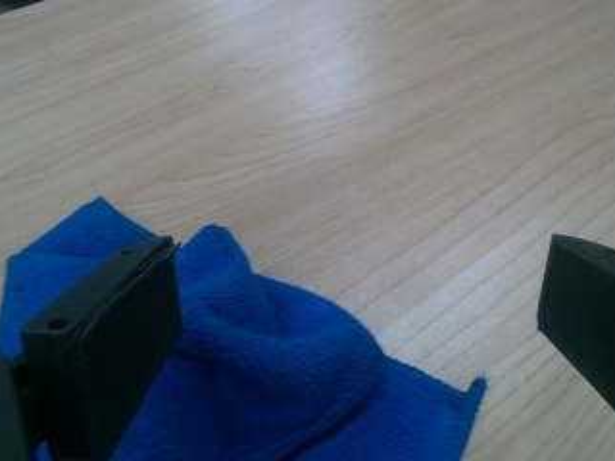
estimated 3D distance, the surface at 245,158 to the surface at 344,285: 8.8 cm
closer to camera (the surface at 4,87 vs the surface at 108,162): the surface at 108,162
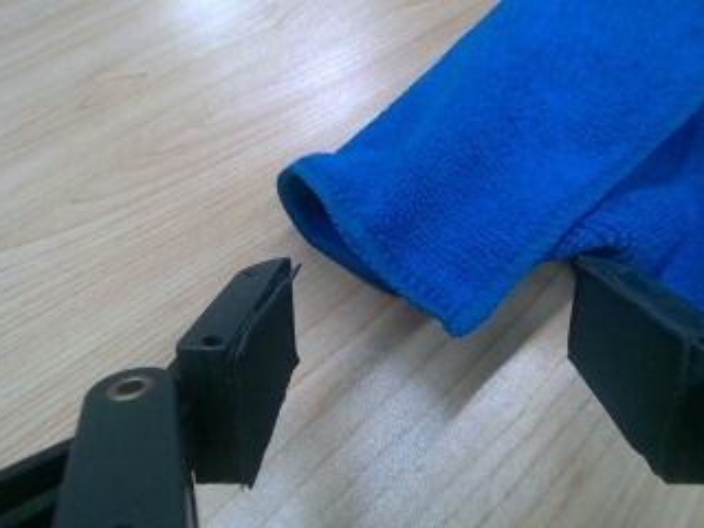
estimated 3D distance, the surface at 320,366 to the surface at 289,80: 13.0 cm
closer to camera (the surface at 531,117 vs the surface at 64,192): the surface at 531,117
